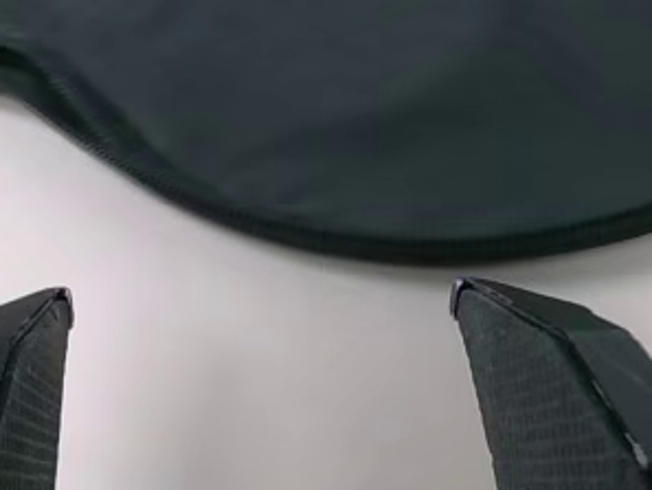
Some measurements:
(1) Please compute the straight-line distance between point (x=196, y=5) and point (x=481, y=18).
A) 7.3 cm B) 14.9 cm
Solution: A
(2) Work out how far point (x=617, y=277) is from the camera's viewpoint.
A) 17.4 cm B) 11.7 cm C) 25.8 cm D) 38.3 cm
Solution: A
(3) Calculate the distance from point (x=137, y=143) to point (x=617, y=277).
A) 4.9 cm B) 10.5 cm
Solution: B
